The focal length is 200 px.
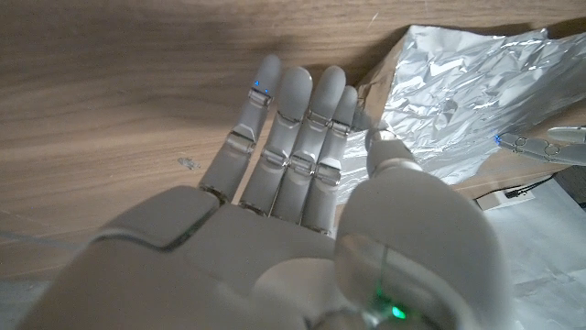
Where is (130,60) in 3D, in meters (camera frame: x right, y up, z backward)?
(-0.098, 0.060, -0.119)

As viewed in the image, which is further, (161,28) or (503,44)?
(503,44)

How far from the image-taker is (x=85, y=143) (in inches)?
6.45

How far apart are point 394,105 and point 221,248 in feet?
0.591

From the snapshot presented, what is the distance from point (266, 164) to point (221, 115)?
8.5cm

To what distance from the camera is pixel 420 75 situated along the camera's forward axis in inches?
6.33

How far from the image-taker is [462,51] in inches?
6.00

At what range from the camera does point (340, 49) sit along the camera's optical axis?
0.140 meters

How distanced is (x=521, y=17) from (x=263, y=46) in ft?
0.616

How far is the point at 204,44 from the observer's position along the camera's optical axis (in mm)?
120

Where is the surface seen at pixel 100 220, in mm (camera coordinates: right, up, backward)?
(-273, -62, -283)

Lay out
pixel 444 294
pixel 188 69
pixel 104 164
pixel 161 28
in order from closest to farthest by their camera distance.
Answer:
1. pixel 444 294
2. pixel 161 28
3. pixel 188 69
4. pixel 104 164

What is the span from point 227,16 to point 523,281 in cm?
89.1

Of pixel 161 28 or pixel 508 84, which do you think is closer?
pixel 161 28

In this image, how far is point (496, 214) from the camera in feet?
2.323

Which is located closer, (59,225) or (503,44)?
(503,44)

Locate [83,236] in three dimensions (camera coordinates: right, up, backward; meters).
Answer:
(-0.332, -0.093, -0.317)

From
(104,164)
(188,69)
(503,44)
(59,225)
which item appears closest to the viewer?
(188,69)

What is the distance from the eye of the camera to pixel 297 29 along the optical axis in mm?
124

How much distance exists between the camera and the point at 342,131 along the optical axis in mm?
120

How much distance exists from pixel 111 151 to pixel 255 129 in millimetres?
154

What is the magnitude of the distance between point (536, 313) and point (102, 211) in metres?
0.947

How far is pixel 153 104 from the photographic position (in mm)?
146
